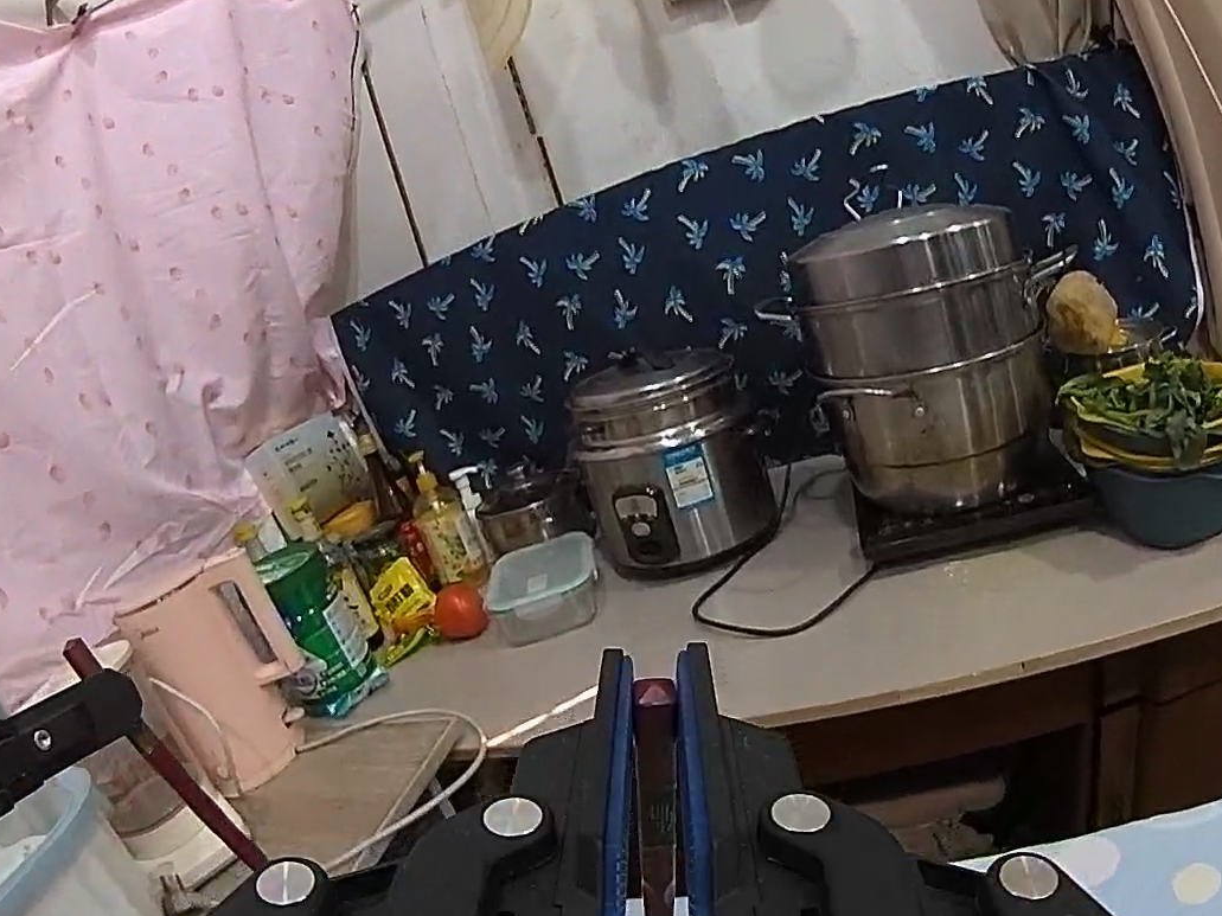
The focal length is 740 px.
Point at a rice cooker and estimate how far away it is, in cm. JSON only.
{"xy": [667, 458], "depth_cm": 89.4}
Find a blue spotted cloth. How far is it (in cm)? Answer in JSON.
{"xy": [464, 356], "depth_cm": 121.9}
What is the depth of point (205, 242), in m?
0.925
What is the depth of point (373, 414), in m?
1.293
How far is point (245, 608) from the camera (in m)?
0.710
